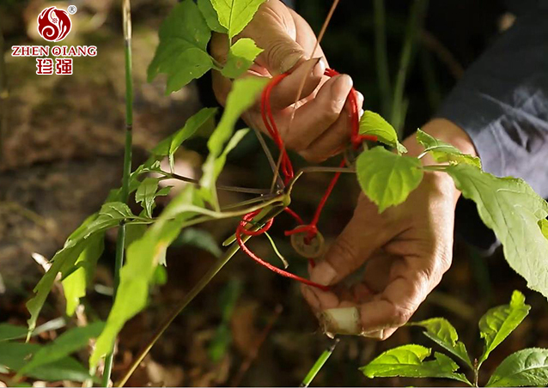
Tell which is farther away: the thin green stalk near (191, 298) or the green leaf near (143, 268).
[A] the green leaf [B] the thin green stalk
B

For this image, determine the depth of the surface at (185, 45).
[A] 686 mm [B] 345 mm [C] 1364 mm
A

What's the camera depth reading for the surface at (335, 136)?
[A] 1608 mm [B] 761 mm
B

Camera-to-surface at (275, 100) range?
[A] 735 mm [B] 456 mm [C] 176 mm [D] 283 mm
A

